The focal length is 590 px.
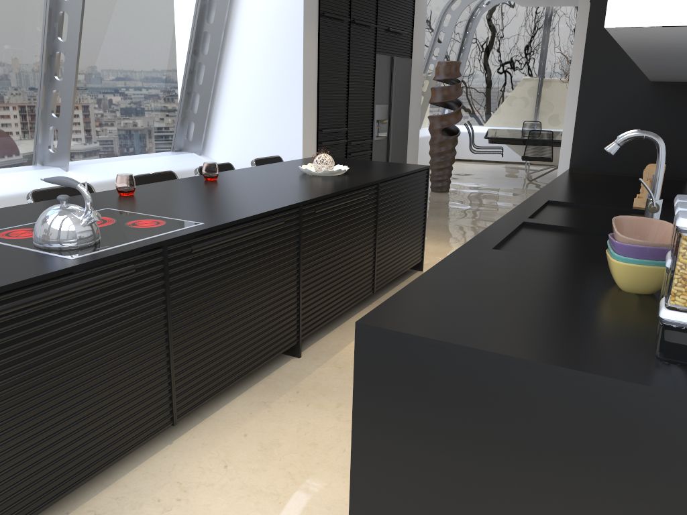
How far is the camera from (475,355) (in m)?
1.33

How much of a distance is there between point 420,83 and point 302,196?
17.3 ft

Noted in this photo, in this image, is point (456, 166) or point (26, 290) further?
point (456, 166)

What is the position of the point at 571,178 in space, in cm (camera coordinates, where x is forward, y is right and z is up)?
(412, 158, 55)

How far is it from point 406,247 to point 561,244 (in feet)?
7.04

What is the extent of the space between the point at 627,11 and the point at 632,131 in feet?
5.00

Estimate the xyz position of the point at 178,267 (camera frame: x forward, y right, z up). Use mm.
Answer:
(2269, -628, -37)

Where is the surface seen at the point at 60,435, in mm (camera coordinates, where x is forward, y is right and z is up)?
(1902, -904, -570)

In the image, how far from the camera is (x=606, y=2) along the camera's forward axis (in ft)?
14.0

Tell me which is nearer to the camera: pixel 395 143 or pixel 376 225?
pixel 376 225

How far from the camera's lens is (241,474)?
7.33ft

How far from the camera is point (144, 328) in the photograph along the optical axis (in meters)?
2.16

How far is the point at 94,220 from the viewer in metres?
2.07

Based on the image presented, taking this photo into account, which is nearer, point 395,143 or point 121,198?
point 121,198

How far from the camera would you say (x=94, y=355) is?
1975 millimetres

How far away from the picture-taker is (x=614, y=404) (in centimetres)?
121

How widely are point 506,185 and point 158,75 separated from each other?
5876 millimetres

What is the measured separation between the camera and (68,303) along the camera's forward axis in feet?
6.08

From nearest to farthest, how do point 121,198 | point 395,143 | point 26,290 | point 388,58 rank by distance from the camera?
point 26,290
point 121,198
point 388,58
point 395,143

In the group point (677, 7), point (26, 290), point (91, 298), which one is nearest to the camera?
point (677, 7)

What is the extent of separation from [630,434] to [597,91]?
3835mm

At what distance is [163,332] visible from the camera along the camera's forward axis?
2.25m

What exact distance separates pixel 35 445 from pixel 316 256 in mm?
1719
